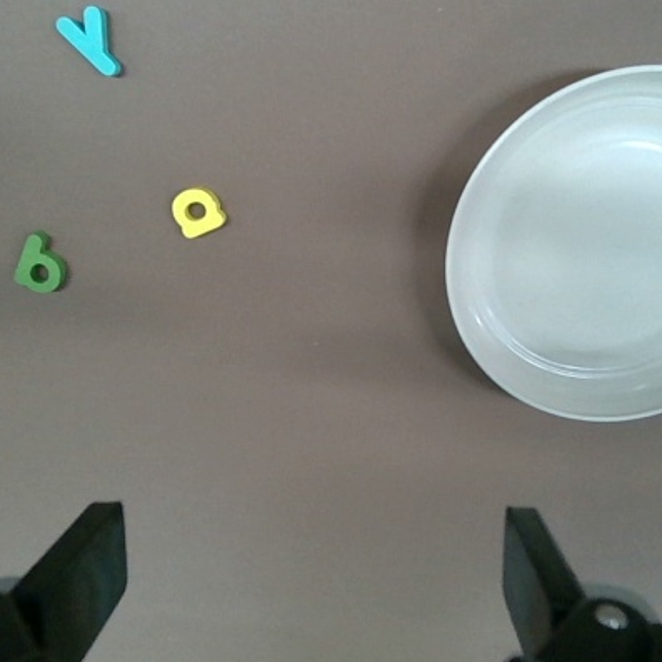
[INFO] the plate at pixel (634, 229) offset from the jaw tips along pointing direction: 20.3 cm
[INFO] gripper lateral delta to the plate: right: 16.5 cm
[INFO] vertical aim offset for the plate, gripper frame: up: 6.8 cm
